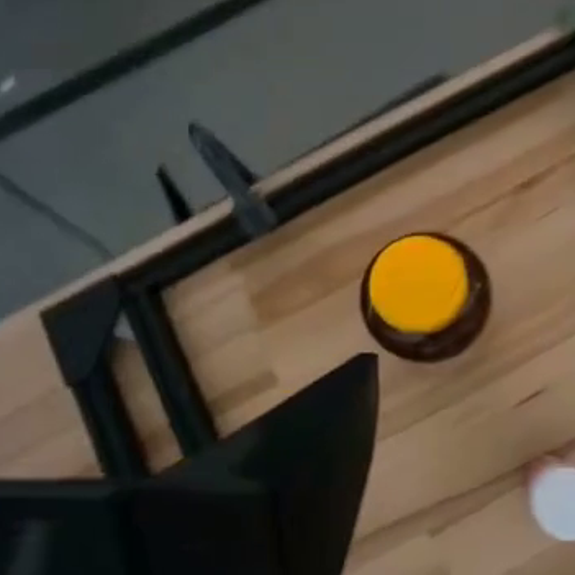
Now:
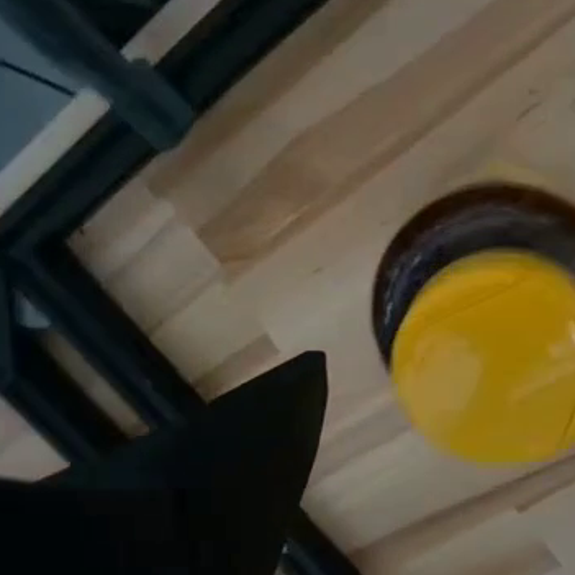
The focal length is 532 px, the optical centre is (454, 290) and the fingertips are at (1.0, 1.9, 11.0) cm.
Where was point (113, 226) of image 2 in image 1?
[196, 286]
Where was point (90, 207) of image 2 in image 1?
[189, 271]
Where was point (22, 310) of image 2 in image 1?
[120, 325]
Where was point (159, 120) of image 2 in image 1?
[258, 223]
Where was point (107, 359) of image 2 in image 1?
[163, 370]
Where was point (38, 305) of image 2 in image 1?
[132, 324]
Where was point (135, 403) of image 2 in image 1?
[167, 403]
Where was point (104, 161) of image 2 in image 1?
[215, 241]
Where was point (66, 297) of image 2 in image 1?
[153, 322]
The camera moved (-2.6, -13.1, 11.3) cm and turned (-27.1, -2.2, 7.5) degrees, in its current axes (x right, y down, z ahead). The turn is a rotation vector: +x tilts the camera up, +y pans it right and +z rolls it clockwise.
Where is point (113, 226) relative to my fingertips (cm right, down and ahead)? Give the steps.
Match in image 1: (196, 286)
Lens distortion: small
Corrected for the turn = (196, 286) rotated by (27.1, 2.2, -7.5) degrees = (179, 55)
Shift in y = 55 − 226 = -171 px
Pixels from centre = 55 − 290 = -235 px
Depth = (focal length × move down − pixels from centre × move ahead) / shift = (532 × (-13.1) − (-235) × 11.3) / (-171) = (-6969.2 − (-2655.5)) / (-171) = -4313.7 / (-171) = 25.2 cm
Right of the camera ≈ -16.3 cm
Down from the camera ≈ -3.0 cm
From the fingertips = (right, down, depth) − fingertips = (-16.3, -3.0, 25.2) − (1.0, 1.9, 11.0) = (-17.3, -4.9, 14.2) cm
Between the fingers? no
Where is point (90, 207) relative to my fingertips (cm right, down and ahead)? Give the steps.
Match in image 1: (189, 271)
Lens distortion: small
Corrected for the turn = (189, 271) rotated by (27.1, 2.2, -7.5) degrees = (166, 38)
Shift in y = 38 − 207 = -169 px
Pixels from centre = 38 − 290 = -252 px
Depth = (focal length × move down − pixels from centre × move ahead) / shift = (532 × (-13.1) − (-252) × 11.3) / (-169) = (-6969.2 − (-2847.6)) / (-169) = -4121.6 / (-169) = 24.4 cm
Right of the camera ≈ -16.9 cm
Down from the camera ≈ -3.9 cm
From the fingertips = (right, down, depth) − fingertips = (-16.9, -3.9, 24.4) − (1.0, 1.9, 11.0) = (-17.9, -5.8, 13.4) cm
Between the fingers? no
